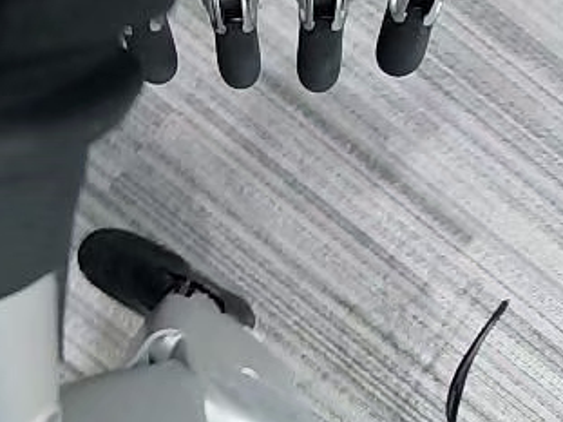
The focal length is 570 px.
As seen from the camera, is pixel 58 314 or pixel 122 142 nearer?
pixel 58 314

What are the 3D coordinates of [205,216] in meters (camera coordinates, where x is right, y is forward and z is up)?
(-0.080, 0.591, -0.006)

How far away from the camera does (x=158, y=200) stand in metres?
0.59

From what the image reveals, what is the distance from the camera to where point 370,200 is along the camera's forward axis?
599mm

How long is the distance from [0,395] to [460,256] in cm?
56.8

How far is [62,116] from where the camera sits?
0.07 metres

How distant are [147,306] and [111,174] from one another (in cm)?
15.1

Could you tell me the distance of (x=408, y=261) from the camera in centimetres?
59.4

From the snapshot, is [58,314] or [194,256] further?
[194,256]

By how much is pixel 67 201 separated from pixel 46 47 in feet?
0.07

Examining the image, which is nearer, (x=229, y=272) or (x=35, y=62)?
(x=35, y=62)

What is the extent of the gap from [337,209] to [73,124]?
0.53 meters

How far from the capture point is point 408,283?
0.59 meters

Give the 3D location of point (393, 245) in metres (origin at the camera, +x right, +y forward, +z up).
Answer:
(0.117, 0.596, -0.036)

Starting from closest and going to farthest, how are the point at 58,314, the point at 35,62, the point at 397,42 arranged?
1. the point at 35,62
2. the point at 58,314
3. the point at 397,42

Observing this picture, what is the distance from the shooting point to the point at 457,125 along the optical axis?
0.61 metres

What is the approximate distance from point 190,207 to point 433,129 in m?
0.27

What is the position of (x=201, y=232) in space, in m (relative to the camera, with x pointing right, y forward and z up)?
(-0.084, 0.589, -0.023)

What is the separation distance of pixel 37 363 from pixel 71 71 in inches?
1.66

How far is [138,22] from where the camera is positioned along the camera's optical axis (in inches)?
2.88

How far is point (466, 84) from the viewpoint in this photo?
2.033 feet

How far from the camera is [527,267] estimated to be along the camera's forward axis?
1.969 feet

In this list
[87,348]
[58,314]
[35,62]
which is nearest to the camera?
[35,62]
